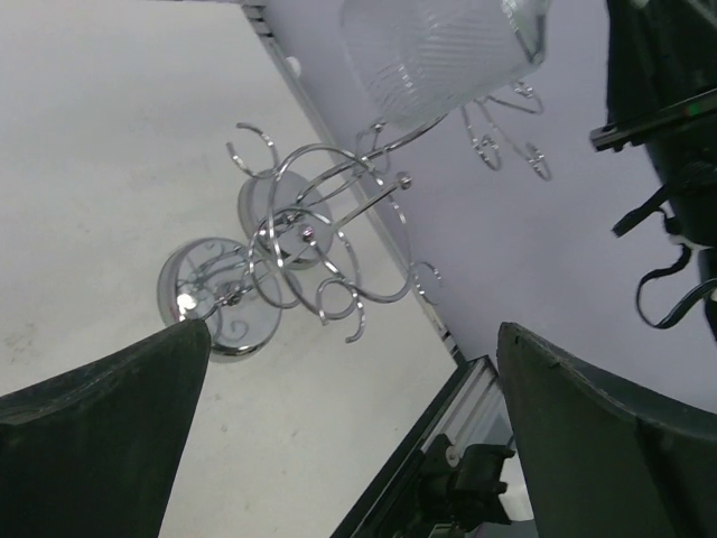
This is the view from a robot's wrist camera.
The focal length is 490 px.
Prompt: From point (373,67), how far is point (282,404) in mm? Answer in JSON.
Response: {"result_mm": 451}

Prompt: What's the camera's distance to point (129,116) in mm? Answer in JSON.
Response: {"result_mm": 579}

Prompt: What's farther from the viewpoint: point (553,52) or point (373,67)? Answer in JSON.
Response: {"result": "point (553,52)"}

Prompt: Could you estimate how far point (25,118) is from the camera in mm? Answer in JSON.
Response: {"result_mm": 496}

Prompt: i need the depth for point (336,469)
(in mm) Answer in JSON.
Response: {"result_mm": 591}

